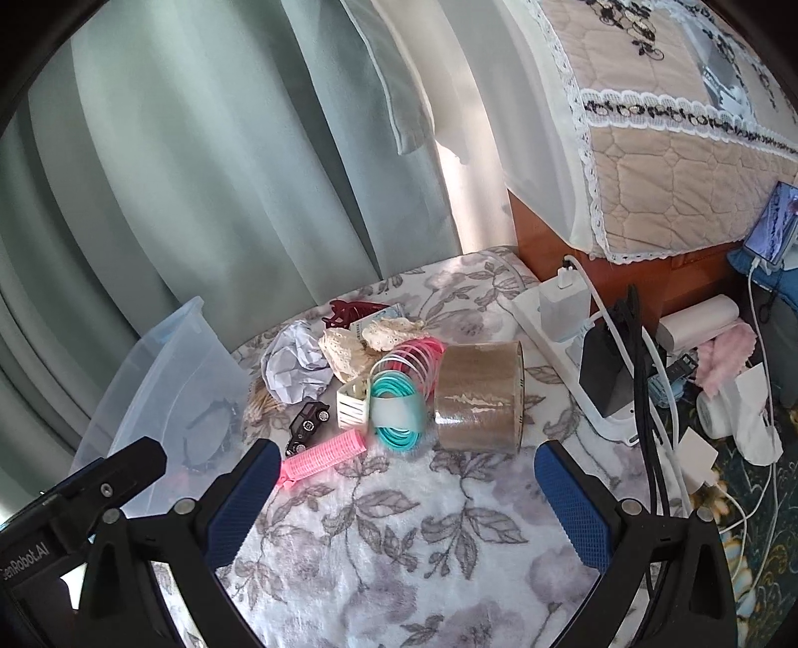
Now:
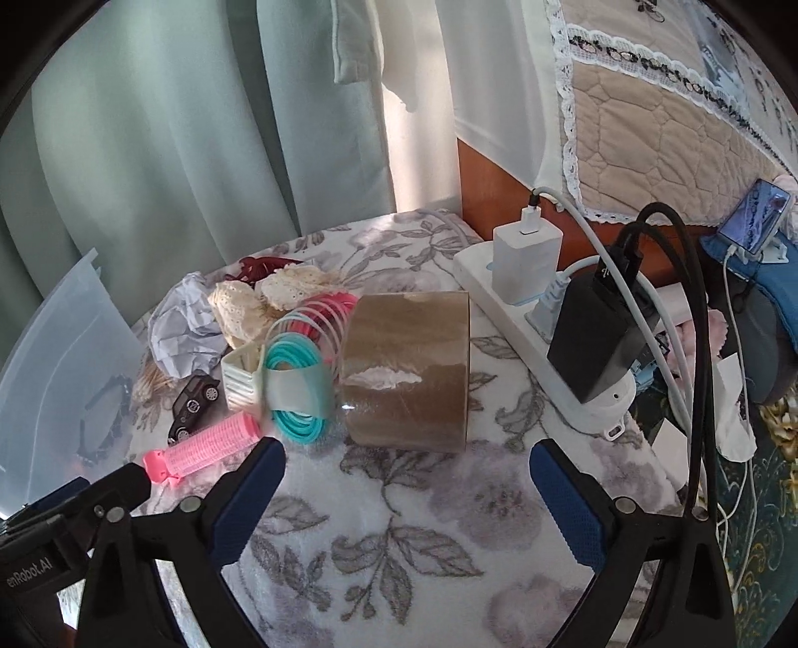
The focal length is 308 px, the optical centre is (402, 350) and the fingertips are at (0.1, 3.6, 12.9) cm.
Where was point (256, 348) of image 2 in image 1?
[362, 381]
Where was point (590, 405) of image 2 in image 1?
[610, 418]
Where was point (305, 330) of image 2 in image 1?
[402, 368]
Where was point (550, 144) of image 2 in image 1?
[579, 205]
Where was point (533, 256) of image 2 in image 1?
[569, 305]
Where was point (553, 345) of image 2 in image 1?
[581, 376]
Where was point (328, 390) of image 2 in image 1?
[422, 412]
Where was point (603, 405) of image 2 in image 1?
[621, 418]
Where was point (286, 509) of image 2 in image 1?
[387, 499]
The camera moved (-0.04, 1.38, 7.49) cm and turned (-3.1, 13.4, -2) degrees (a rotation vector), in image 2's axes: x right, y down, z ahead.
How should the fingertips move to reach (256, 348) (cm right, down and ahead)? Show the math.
Same point in image 1: (362, 381)
Lens distortion: too large to triangulate
Depth by eye ~ 20.7 cm
Right of the camera ~ -10.7 cm
Down from the camera ~ -0.1 cm
From the fingertips = (right, down, depth) - fingertips = (-10.7, -0.1, 20.7) - (0.1, 3.6, 12.9) = (-10.8, -3.7, 7.8) cm
Is that point where the fingertips would close? no
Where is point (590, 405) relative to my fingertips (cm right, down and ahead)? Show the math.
Same point in image 1: (610, 418)
Lens distortion: too large to triangulate
Depth by eye ~ 15.5 cm
Right of the camera ~ 11.1 cm
Down from the camera ~ 3.2 cm
From the fingertips = (right, down, depth) - fingertips = (11.1, 3.2, 15.5) - (0.1, 3.6, 12.9) = (11.0, -0.4, 2.6) cm
Is that point where the fingertips would close? no
